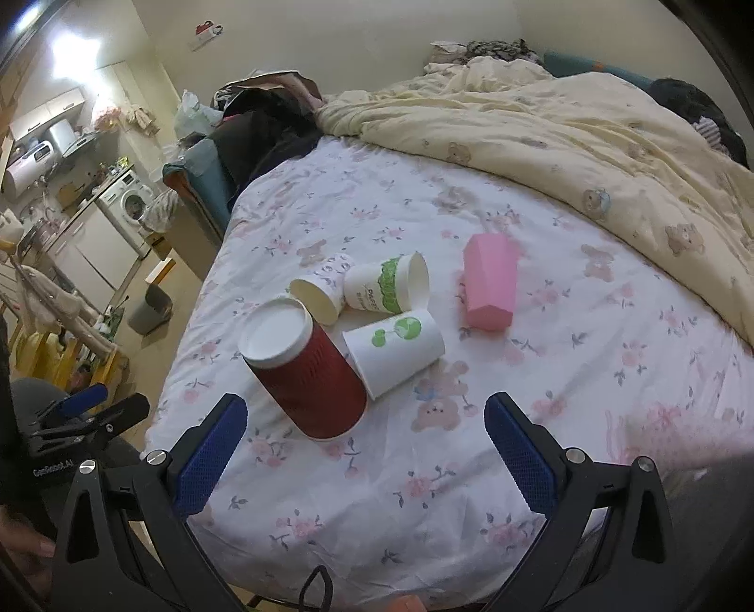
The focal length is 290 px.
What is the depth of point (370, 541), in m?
0.176
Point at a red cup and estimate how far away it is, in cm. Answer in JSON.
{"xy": [283, 345], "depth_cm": 18.6}
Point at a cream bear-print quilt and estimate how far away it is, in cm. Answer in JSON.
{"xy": [611, 353], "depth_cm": 20.8}
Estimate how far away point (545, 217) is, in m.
0.345
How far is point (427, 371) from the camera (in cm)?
27.5
